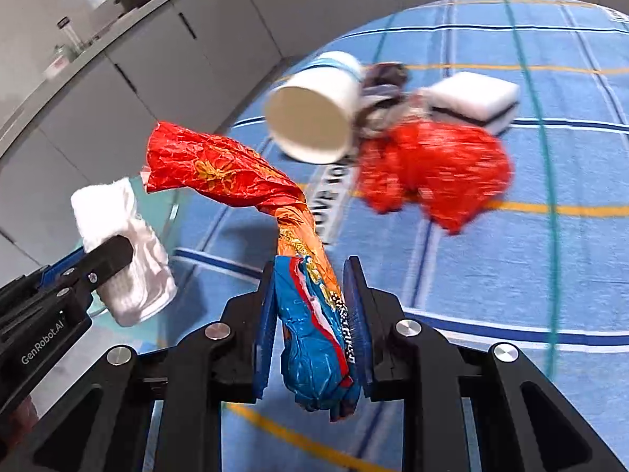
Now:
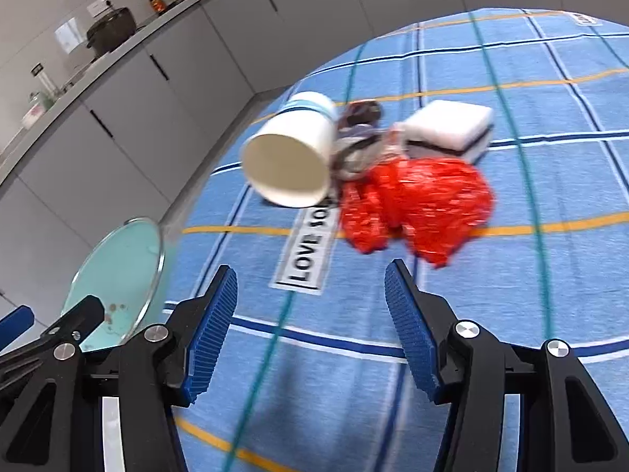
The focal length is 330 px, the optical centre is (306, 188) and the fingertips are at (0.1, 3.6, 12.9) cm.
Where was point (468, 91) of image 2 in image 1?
[496, 67]
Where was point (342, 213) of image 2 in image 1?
[360, 171]
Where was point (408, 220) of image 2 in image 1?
[425, 182]
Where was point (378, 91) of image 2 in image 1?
[405, 59]
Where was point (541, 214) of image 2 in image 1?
[557, 195]
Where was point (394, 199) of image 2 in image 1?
[413, 160]
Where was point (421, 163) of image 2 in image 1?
[443, 127]
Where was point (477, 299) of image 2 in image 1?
[486, 271]
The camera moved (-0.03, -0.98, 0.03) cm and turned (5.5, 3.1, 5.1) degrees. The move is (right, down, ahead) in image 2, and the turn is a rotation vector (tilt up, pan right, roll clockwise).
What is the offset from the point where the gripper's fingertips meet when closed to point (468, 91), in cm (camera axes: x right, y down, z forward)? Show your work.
Match in image 1: (496, 67)
Lens distortion: too large to triangulate
Depth by eye: about 27.5 cm
Right of the camera: about 15.4 cm
Down from the camera: about -9.2 cm
Offset = (right, down, depth) - fingertips = (15.4, -9.2, 27.5) - (0.1, 3.6, 12.9) = (15.3, -12.8, 14.6) cm
Between the fingers? no
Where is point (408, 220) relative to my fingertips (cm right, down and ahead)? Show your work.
Match in image 1: (425, 182)
Lens distortion: too large to triangulate
Depth by eye: about 18.4 cm
Right of the camera: about 5.9 cm
Down from the camera: about 1.8 cm
Offset = (right, down, depth) - fingertips = (5.9, 1.8, 18.4) - (0.1, 3.6, 12.9) = (5.8, -1.8, 5.5) cm
Between the fingers? no
